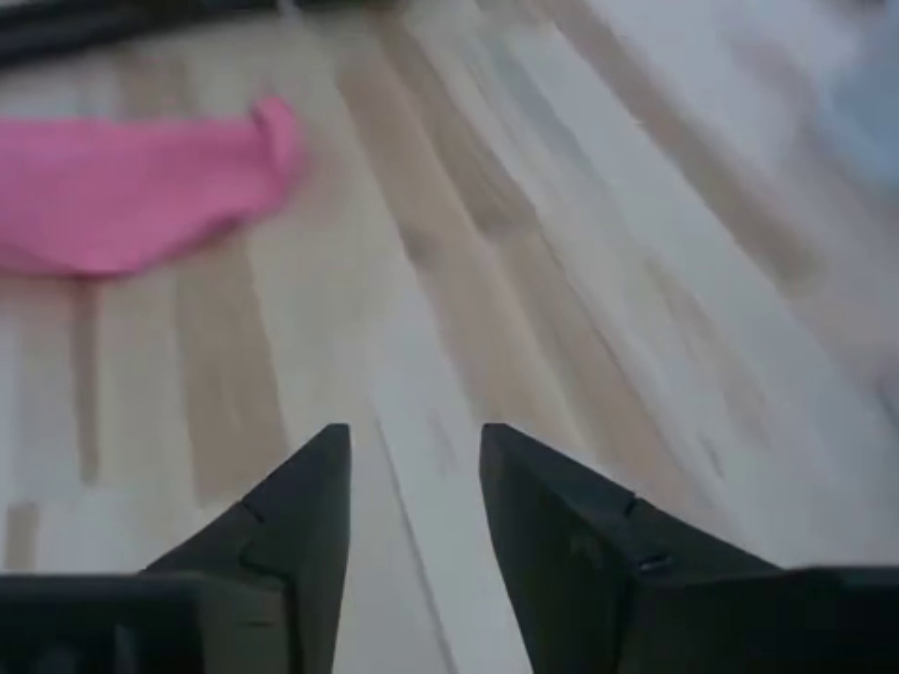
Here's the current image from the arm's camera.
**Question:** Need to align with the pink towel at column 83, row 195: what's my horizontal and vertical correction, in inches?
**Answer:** 7.2 inches left / 0.3 inches up

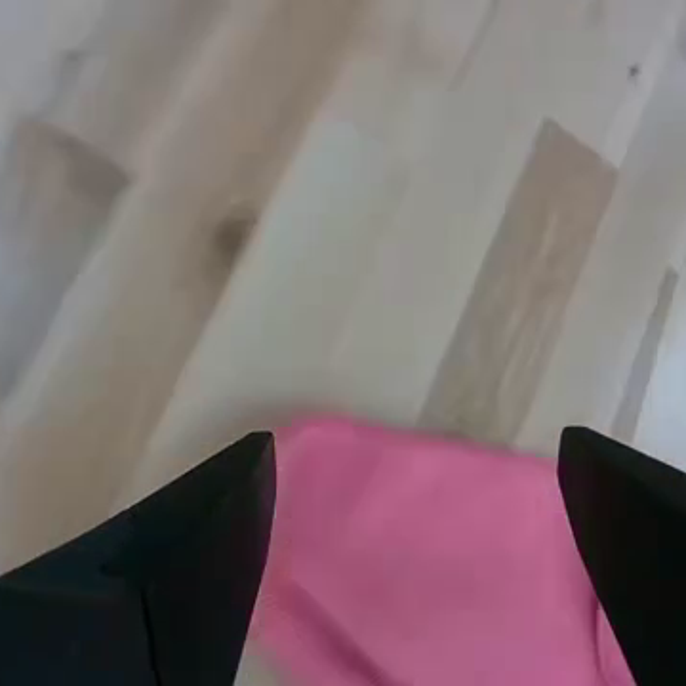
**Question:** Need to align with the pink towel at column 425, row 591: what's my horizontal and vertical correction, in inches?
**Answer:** 0.6 inches right / 4.5 inches down

